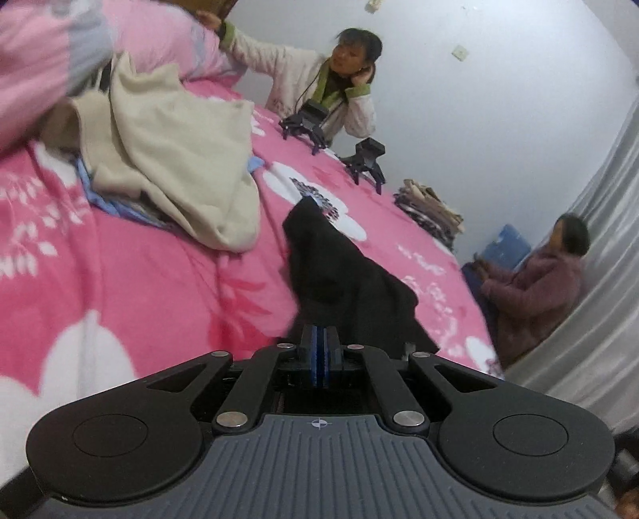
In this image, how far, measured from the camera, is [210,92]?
0.79 meters

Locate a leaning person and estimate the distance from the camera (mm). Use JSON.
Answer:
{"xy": [320, 80], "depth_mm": 1039}

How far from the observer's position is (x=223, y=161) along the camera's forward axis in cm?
36.7

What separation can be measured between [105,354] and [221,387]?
137 millimetres

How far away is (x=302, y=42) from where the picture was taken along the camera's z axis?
1446mm

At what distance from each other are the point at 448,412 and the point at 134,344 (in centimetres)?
19.8

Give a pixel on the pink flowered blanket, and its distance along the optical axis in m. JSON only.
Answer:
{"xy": [140, 280], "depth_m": 0.216}

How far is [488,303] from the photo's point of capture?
1.21 m

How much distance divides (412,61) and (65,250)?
1838 millimetres

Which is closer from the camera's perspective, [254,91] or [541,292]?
[541,292]

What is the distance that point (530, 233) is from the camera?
1.64 m

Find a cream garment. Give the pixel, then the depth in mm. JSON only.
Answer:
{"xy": [180, 160], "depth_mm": 301}

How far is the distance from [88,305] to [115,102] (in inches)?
10.10

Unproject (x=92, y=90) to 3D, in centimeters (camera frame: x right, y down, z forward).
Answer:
(-27.2, -20.6, 23.3)

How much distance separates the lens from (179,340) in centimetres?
20.3

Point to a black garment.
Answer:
(340,272)

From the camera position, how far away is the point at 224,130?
1.459ft

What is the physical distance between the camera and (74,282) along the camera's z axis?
0.17m

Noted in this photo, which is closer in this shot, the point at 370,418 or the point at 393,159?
the point at 370,418

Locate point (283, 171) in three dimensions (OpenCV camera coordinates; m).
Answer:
(-0.078, -0.189, 0.596)
